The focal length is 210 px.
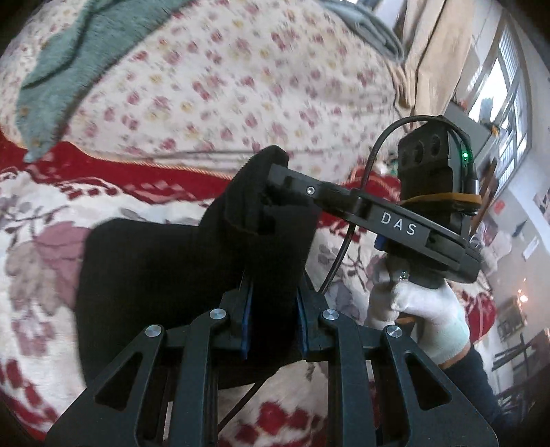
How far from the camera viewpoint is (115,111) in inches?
11.29

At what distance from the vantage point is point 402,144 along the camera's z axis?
0.535ft

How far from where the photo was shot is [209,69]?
347 millimetres

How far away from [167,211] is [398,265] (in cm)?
27.8

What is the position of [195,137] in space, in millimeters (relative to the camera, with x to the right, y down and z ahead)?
(-151, -173, 371)

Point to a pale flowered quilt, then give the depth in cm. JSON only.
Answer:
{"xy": [223, 79], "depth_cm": 36.9}

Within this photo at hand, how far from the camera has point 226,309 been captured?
0.082 m

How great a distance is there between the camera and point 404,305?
11.5cm

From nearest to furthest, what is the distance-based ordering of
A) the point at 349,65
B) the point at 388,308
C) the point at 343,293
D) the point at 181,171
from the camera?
the point at 388,308 → the point at 343,293 → the point at 181,171 → the point at 349,65

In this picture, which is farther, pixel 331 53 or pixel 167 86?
pixel 331 53

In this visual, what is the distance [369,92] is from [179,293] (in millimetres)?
662

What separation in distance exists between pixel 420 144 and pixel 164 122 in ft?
1.349

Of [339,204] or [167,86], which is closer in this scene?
[339,204]

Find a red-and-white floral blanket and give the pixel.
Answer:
(41,261)

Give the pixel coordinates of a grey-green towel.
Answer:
[69,62]

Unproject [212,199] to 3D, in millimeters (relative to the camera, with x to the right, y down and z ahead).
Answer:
(-102, -43, 347)

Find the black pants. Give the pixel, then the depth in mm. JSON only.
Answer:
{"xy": [162, 275], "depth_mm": 129}

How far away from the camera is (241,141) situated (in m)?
0.409

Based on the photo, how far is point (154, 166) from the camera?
1.168ft

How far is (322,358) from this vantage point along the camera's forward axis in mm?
65

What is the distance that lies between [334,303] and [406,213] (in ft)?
0.728
